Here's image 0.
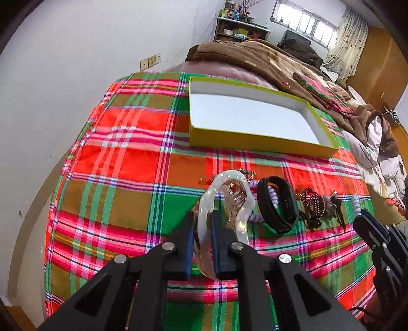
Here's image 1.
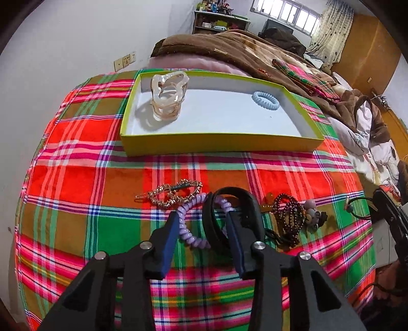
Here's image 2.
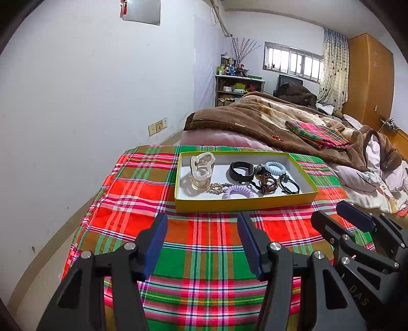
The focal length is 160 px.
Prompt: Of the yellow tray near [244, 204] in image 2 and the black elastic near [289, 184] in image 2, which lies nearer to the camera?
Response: The yellow tray.

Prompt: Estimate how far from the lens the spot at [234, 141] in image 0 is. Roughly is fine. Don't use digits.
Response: Eight inches.

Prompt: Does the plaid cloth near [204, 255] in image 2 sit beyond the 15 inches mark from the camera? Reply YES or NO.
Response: NO.

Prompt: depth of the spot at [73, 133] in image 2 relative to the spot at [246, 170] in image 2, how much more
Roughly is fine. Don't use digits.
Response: Ten inches.

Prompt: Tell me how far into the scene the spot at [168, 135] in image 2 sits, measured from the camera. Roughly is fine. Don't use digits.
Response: Fifty-seven inches.

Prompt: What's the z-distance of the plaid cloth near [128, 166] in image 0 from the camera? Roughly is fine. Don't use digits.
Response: Seven inches.

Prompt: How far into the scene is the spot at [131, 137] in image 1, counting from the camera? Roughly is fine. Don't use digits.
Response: Five inches.

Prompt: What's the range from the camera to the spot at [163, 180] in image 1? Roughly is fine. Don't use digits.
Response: Six inches.

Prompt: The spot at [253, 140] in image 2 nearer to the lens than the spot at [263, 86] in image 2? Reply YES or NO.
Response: YES.

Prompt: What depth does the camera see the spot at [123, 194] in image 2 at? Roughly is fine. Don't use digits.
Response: Eleven inches.

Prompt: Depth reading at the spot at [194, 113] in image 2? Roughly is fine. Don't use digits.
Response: Twenty-five inches.

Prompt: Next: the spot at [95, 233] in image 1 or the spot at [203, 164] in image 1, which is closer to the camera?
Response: The spot at [95, 233] in image 1.

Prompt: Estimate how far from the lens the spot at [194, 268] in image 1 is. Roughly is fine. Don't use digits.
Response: Five inches.

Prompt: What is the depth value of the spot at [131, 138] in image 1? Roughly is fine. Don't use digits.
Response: Five inches.

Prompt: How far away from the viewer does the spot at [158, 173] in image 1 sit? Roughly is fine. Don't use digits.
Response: Six inches.

